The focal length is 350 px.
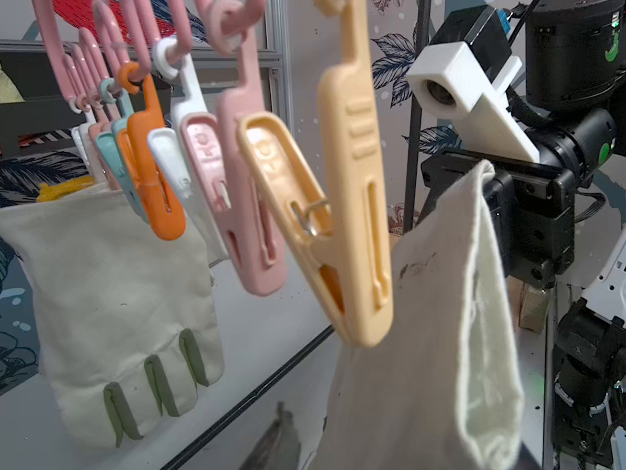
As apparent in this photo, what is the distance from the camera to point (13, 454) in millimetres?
517

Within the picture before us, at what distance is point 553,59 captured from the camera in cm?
19.9

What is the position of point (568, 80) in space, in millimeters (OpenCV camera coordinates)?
(166, -95, 198)

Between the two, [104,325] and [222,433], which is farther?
[222,433]

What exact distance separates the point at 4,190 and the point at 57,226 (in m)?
0.41

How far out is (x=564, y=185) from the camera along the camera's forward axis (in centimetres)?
16.7

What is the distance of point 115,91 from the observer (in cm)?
21.2

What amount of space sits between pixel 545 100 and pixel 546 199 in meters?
0.08

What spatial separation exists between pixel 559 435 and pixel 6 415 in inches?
29.11

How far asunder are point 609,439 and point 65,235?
62.9cm

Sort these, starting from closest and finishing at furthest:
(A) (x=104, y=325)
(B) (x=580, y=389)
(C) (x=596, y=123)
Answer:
1. (C) (x=596, y=123)
2. (A) (x=104, y=325)
3. (B) (x=580, y=389)

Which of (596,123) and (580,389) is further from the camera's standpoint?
(580,389)

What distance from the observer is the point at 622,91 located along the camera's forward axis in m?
0.20

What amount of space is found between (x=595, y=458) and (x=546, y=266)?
0.39 m

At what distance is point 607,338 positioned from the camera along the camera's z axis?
392 millimetres

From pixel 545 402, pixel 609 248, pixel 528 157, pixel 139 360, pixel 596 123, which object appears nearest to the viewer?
pixel 528 157

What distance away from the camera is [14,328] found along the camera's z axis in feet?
2.13

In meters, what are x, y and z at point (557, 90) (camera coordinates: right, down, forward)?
(0.163, -0.091, 0.205)

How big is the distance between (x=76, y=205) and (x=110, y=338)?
0.12 metres

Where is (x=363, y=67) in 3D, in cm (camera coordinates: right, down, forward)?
(1.0, -3.1, 6.7)

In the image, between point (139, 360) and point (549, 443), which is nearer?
point (139, 360)

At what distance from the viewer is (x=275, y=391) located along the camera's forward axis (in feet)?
1.81

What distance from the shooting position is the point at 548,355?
21.61 inches
